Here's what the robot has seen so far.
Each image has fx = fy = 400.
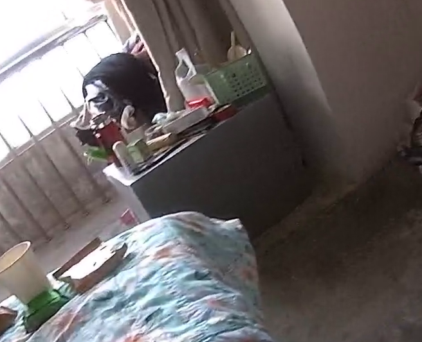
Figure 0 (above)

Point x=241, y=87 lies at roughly 131 centimetres from the camera.
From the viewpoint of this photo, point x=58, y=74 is 224 centimetres away.
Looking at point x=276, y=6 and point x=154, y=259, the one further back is point x=276, y=6.
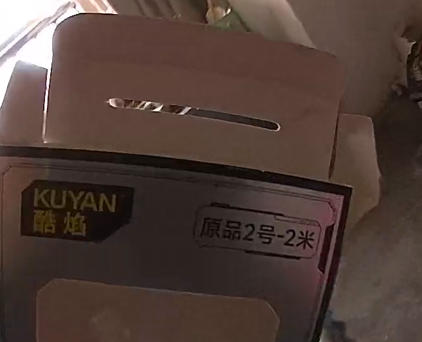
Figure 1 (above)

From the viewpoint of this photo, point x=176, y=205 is 8 centimetres away.
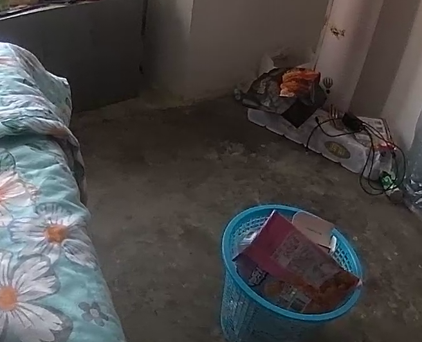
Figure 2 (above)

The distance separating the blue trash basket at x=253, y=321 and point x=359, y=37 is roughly 109 centimetres.
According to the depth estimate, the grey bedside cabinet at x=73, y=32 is 115 centimetres from the camera.
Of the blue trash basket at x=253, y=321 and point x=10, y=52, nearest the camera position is point x=10, y=52.
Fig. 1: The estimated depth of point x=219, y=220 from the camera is 8 centimetres.
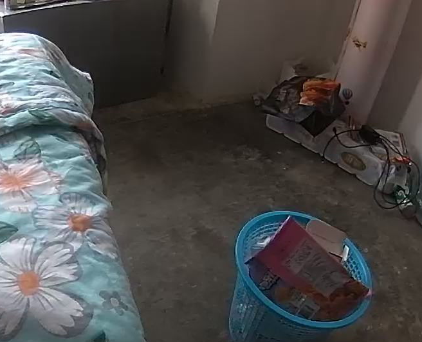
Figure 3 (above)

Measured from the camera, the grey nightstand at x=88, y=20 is 113 centimetres away.
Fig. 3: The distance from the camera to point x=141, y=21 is 127 centimetres.
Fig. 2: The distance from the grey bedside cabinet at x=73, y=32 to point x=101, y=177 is 49 centimetres.
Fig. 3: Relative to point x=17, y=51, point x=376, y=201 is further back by 78 centimetres.
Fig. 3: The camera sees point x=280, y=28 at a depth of 149 centimetres.
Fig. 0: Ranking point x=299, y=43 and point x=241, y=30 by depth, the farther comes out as point x=241, y=30.
